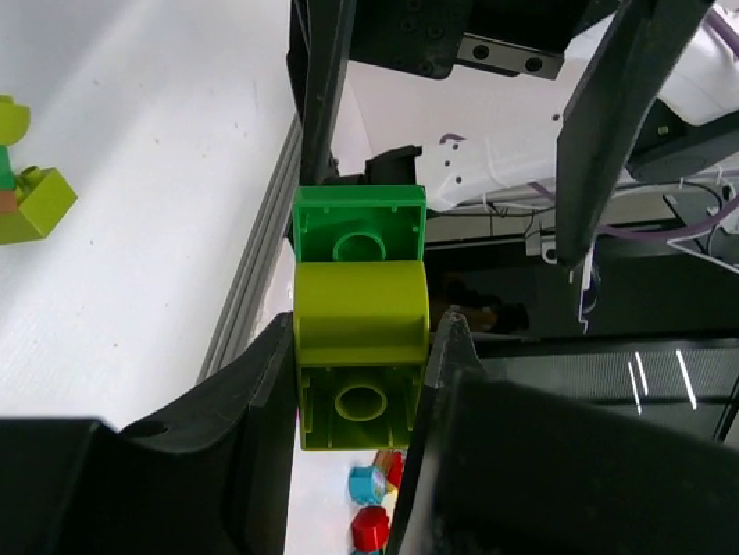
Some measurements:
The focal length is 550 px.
**Question:** Distance of the spot at (263, 519) from the lens?
**Answer:** Around 89 mm

**Question:** what depth is the spot at (642, 341) at
**Answer:** Around 3795 mm

**Question:** I'm wondering how far the spot at (441, 138) is from the spot at (211, 271).
**Answer:** Around 578 mm

